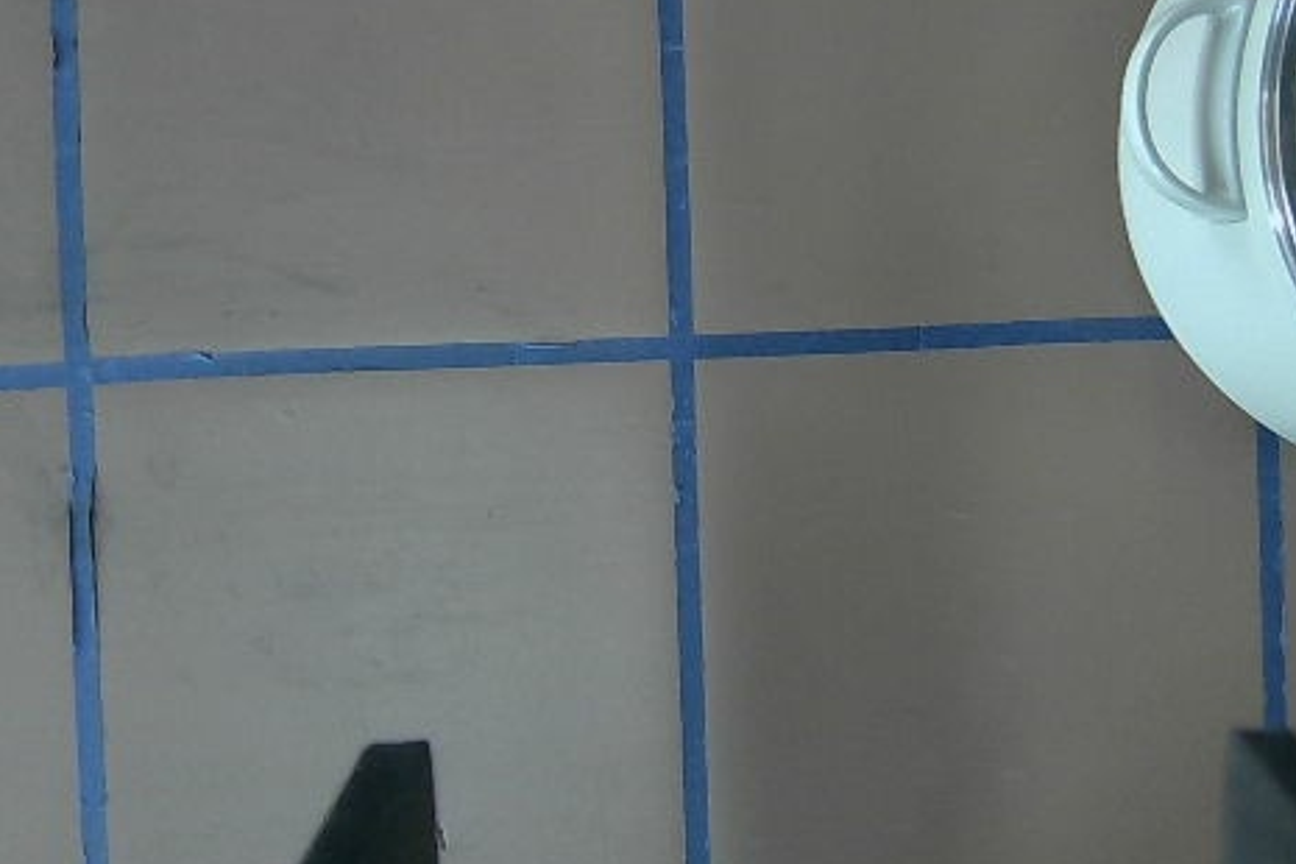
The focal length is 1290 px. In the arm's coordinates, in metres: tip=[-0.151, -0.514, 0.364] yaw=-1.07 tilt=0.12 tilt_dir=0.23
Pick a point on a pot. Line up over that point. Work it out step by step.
Pot: at (1213, 302)
Spot straight below the gripper: (722, 453)
Offset right in the picture: about 0.166 m
Offset up in the picture: about 0.058 m
Picture right, in the arm's axes = (cos(yaw), sin(yaw)) = (cos(-1.07), sin(-1.07)) = (0.480, -0.877)
Picture up, in the arm's axes = (-sin(yaw), cos(yaw)) = (0.877, 0.480)
Move = offset right * picture right + offset up * picture up = 0.166 * (0.480, -0.877) + 0.058 * (0.877, 0.480) = (0.131, -0.118) m
Target = tip + move = (-0.151, -0.514) + (0.131, -0.118) = (-0.020, -0.632) m
Distance to move = sqrt(0.131^2 + (-0.118)^2) = 0.176 m
Lined up already (within 0.02 m)? 0.176 >= 0.02, so no
